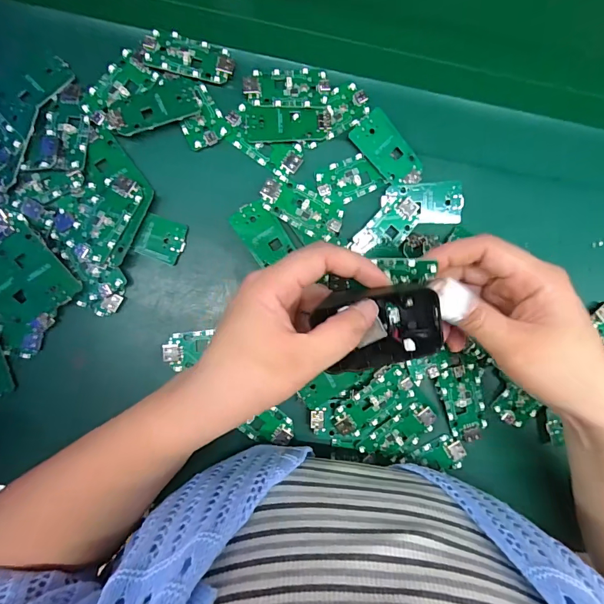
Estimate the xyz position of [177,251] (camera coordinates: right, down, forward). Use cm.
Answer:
(-9.3, -3.8, 29.0)

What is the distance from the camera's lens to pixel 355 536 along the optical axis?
0.203m

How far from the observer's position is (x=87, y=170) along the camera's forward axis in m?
0.280

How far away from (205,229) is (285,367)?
0.152 meters

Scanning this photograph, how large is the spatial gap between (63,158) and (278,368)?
0.719ft

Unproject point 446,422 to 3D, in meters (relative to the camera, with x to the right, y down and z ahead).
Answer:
(0.115, 0.095, 0.308)

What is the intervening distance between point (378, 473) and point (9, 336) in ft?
0.912

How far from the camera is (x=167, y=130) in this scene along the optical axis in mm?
286

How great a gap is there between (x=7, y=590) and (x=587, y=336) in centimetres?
32.2

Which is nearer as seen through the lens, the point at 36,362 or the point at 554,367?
the point at 554,367

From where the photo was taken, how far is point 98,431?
0.230 meters

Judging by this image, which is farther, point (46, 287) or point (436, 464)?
point (436, 464)

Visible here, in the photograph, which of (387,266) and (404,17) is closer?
(387,266)

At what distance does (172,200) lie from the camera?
290mm

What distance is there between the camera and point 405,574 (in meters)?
0.185

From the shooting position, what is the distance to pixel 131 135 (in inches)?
10.85

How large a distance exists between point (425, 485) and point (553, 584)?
0.077 meters

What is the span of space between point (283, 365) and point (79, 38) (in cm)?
28.5

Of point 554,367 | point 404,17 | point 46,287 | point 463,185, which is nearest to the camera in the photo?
point 554,367

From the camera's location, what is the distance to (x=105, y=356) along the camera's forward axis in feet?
0.994

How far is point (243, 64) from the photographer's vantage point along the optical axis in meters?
0.293

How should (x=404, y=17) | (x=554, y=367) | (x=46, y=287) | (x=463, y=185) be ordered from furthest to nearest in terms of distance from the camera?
(x=404, y=17) > (x=463, y=185) > (x=46, y=287) > (x=554, y=367)

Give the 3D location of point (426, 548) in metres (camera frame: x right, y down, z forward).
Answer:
(0.064, 0.126, 0.199)
